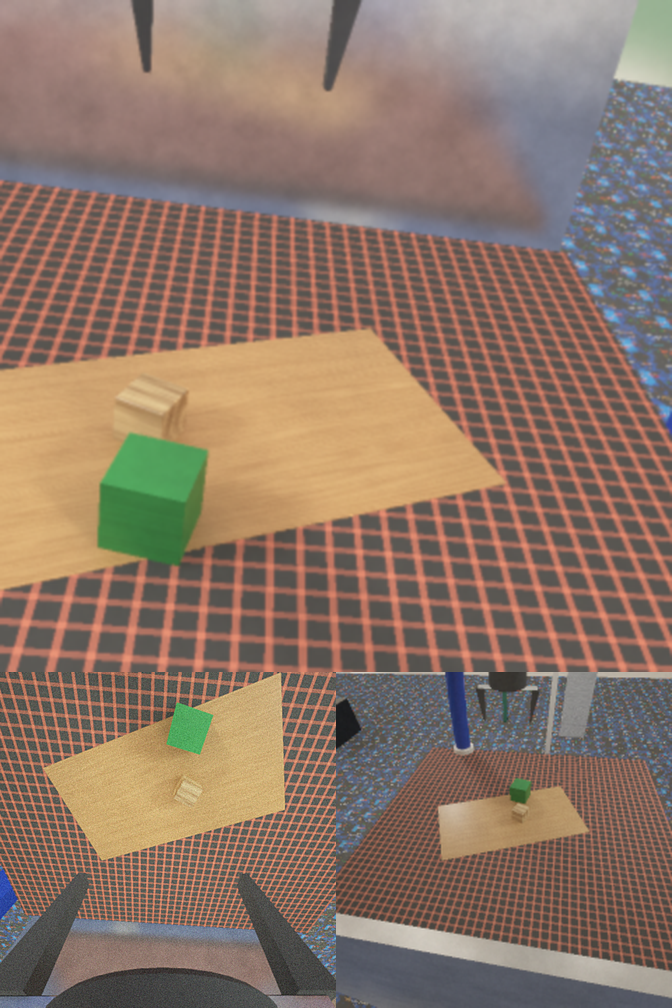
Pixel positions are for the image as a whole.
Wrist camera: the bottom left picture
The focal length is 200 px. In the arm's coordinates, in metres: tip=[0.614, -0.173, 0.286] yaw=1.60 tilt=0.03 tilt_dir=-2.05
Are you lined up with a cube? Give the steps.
Cube: at (188, 791)
Where the gripper would land: (168, 776)
Offset right in the image ≈ 0.037 m
Offset up in the image ≈ -0.017 m
Image right, in the arm's axes = (cos(yaw), sin(yaw)) = (cos(1.60), sin(1.60)) = (-0.029, 1.000)
Image up, in the arm's axes = (-sin(yaw), cos(yaw)) = (-1.000, -0.029)
Move = offset right × image right + offset up × image up = 0.037 × (-0.029, 1.000) + (-0.017) × (-1.000, -0.029) = (0.016, 0.037) m
New position = tip + move = (0.614, -0.173) + (0.016, 0.037) = (0.630, -0.136) m
Length of the move = √(0.016² + 0.037²) = 0.040 m
Lined up (within 0.02 m)? 0.040 ≥ 0.02, so no
